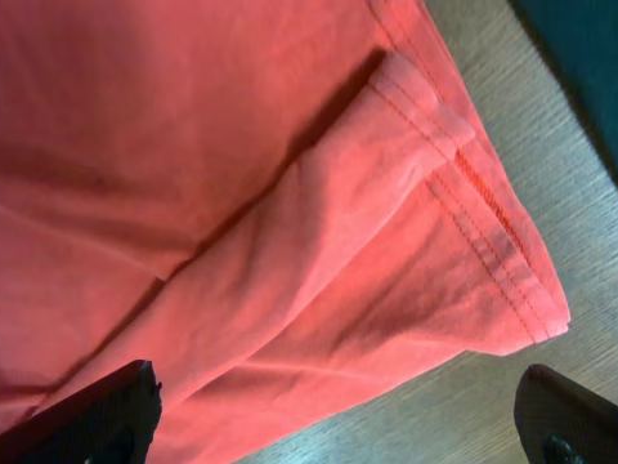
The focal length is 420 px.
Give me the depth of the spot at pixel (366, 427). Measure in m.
The spot at pixel (366, 427) sits about 0.242 m away.
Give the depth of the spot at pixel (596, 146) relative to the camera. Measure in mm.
It's 162 mm away.
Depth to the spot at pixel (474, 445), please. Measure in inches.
Somewhere near 9.0 in.
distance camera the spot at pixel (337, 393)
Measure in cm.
I'd say 22.3 cm.
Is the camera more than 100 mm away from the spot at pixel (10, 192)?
Yes.
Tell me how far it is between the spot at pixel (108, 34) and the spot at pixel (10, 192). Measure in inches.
Looks like 4.4 in.
